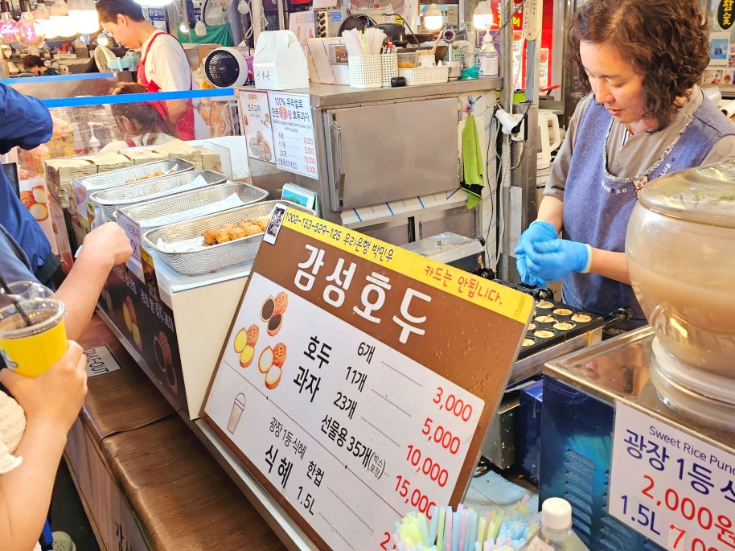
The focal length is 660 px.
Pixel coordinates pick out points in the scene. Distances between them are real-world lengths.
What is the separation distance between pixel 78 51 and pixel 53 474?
12227 millimetres

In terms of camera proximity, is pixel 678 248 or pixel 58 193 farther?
pixel 58 193

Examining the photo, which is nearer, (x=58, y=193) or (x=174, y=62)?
(x=58, y=193)

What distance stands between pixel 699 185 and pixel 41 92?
6.38 meters

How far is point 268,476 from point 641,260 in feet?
2.85

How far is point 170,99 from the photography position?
4014 mm

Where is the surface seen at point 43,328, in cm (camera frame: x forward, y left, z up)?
(107, 51, -8)

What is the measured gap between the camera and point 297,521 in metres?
1.24

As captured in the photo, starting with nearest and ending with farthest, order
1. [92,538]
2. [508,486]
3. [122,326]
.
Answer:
[508,486]
[122,326]
[92,538]

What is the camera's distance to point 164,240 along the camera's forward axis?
6.21ft

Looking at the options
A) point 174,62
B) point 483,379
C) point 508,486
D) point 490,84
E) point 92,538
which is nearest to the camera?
point 483,379

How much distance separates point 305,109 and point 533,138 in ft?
4.78

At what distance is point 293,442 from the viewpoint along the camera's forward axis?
1308mm

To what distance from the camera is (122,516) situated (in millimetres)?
1833

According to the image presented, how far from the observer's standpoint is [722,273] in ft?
2.32

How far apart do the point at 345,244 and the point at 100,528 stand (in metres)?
1.57

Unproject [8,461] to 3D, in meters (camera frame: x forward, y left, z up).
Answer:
(0.88, 0.46, -0.24)

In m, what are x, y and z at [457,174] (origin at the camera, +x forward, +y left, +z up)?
(3.39, -0.47, 0.52)

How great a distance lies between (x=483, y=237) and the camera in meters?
3.68

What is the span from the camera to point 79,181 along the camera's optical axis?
272 cm

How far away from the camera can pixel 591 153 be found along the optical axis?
192 cm

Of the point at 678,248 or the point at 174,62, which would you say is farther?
the point at 174,62

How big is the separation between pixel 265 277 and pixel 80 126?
2.51 meters
